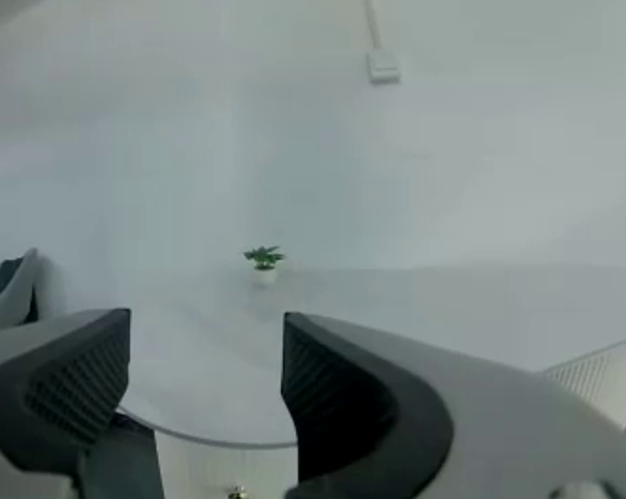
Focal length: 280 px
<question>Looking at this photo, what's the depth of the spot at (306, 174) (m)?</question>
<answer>0.778 meters.</answer>
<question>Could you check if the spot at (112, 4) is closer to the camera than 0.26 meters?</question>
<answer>No.</answer>
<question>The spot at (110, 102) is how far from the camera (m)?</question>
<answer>0.702 meters.</answer>
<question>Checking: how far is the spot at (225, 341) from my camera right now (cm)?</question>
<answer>83.7 centimeters.</answer>
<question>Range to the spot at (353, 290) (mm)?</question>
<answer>839 millimeters.</answer>
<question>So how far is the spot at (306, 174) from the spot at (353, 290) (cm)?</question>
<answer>34.8 centimeters.</answer>
